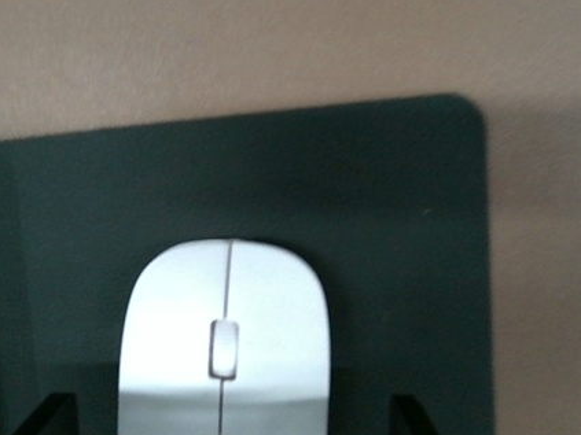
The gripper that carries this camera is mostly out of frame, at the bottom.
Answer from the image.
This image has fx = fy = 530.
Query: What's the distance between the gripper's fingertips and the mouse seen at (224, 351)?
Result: 34 millimeters
